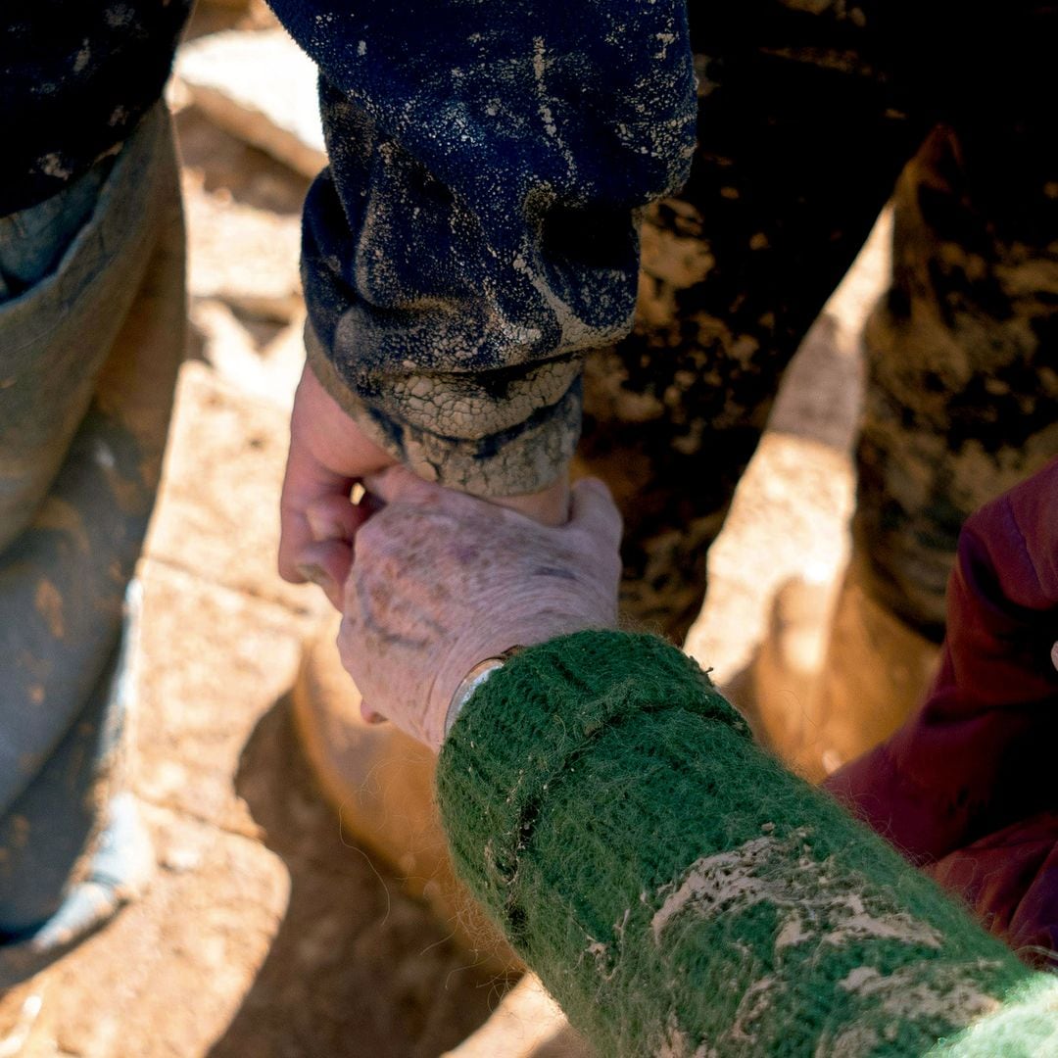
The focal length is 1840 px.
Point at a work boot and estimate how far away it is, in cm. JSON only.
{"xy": [385, 795], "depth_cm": 87.7}
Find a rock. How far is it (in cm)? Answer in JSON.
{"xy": [259, 92], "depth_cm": 127.9}
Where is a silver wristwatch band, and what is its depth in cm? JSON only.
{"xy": [475, 684], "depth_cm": 54.1}
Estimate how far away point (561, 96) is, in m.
0.515
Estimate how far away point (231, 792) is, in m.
0.884
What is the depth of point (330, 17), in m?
0.513
